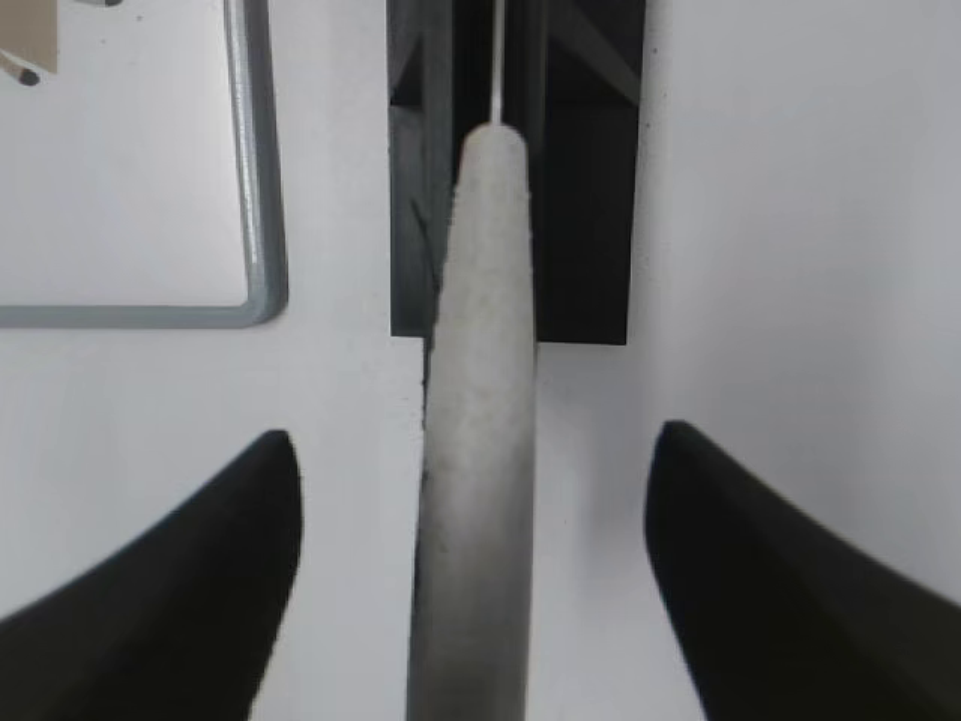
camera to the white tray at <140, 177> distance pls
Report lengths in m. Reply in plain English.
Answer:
Roughly 0.242 m from the viewpoint.
